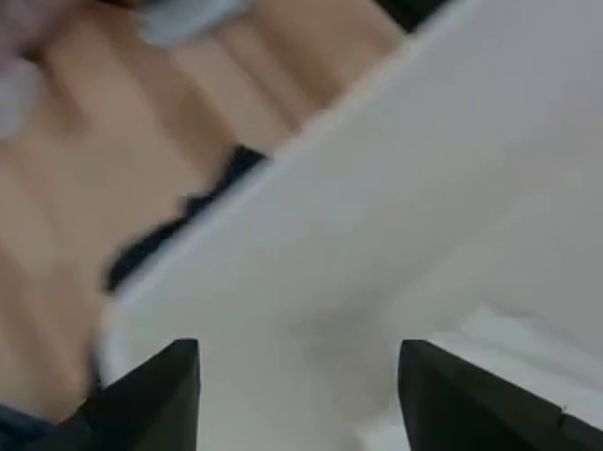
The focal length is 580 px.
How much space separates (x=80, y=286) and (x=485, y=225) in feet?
1.013

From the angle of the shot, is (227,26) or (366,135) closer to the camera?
(366,135)

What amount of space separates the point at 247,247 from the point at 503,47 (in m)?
0.109

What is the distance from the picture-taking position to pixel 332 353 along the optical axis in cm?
37.6

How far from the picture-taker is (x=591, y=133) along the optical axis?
13.41 inches

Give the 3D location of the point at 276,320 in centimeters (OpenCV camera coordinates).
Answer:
(-1.4, 4.9, 29.8)

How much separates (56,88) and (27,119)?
0.039m

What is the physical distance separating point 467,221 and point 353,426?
0.148 meters

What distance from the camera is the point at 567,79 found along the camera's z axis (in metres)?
0.261

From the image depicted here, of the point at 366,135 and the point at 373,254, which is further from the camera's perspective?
the point at 373,254

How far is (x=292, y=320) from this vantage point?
0.316 m

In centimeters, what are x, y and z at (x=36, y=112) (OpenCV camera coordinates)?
(-23.8, -10.2, 51.0)

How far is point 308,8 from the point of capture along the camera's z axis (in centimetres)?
45.6

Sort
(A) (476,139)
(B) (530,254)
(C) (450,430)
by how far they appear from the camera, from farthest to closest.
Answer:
(B) (530,254) > (A) (476,139) > (C) (450,430)

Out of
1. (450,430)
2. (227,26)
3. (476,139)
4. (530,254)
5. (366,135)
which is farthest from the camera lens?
(227,26)

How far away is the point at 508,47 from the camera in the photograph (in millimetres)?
206

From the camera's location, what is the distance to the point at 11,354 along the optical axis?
1.511ft

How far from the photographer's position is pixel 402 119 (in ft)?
0.664

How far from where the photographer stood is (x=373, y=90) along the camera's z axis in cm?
18.0

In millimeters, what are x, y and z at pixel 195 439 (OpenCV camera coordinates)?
(-18, 36, 94)

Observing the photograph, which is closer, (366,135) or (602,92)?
(366,135)

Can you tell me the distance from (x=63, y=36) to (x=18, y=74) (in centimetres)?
5.3

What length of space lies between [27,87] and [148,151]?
14.5cm
